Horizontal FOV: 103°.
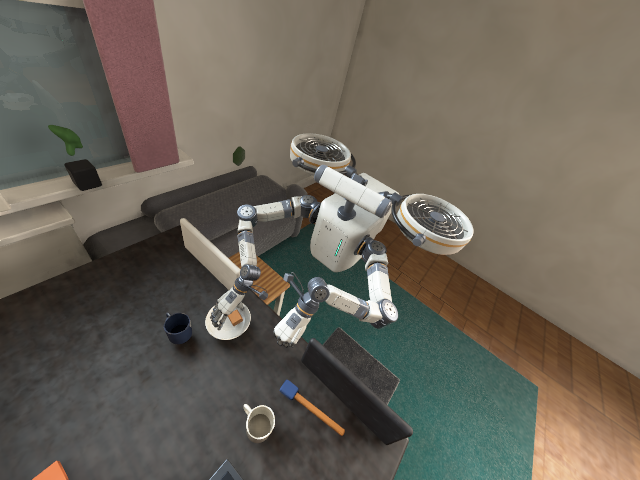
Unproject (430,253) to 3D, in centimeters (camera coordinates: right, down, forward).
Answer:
(128.7, 15.7, 299.1)

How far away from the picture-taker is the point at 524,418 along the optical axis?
1.859 metres

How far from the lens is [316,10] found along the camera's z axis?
2.052m

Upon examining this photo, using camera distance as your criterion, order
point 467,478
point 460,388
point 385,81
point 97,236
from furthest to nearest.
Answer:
point 385,81 → point 460,388 → point 97,236 → point 467,478

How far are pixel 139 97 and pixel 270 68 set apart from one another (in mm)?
1098

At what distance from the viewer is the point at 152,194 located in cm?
187.8

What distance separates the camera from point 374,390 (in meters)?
1.338

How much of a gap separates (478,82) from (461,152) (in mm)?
573

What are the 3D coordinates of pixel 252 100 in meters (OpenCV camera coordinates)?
(-0.546, -1.128, 2.075)

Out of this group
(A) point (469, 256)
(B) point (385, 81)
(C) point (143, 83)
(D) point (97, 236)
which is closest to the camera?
(C) point (143, 83)

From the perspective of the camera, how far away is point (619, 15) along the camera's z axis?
5.261ft

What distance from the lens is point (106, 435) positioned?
789 millimetres

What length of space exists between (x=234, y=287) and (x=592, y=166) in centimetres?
270.9

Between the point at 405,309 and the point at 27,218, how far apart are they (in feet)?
8.389

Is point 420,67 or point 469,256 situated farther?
point 469,256

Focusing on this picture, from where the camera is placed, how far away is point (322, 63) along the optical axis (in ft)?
8.001

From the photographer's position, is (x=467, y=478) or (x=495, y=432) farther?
(x=495, y=432)

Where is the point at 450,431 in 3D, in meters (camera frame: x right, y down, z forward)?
(0.858, 1.259, 1.688)

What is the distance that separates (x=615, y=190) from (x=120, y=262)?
329.7 cm

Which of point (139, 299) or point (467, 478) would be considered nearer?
point (139, 299)

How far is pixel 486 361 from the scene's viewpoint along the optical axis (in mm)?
2122

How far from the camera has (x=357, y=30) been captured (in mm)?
2548

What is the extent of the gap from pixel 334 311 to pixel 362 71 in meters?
2.451
